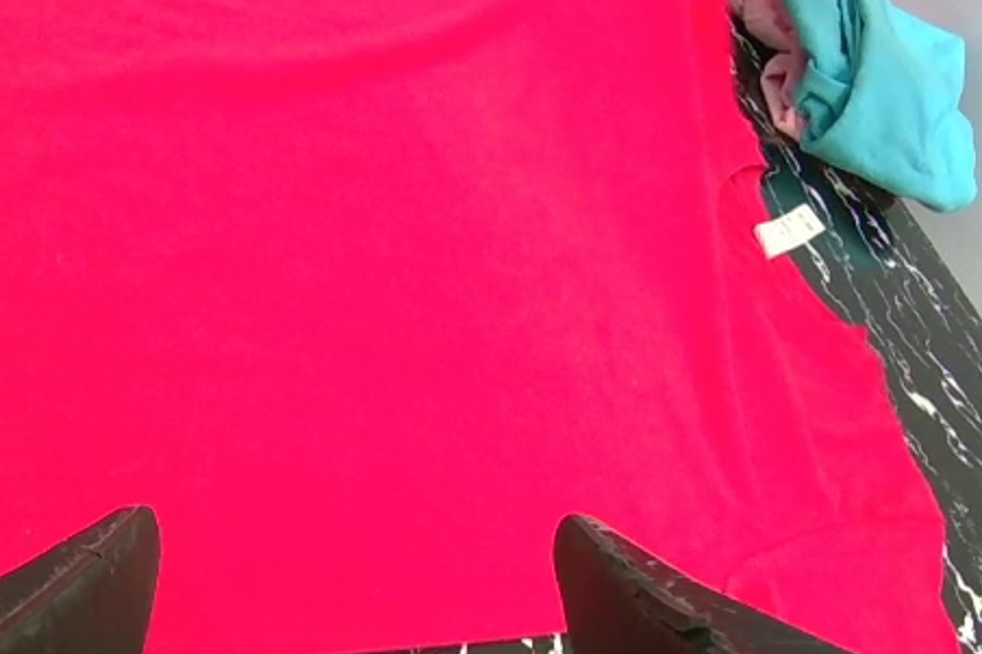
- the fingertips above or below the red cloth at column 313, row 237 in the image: Below
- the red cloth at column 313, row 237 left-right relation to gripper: Left
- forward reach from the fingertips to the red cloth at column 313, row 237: 22.3 centimetres
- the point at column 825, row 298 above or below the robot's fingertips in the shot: Above
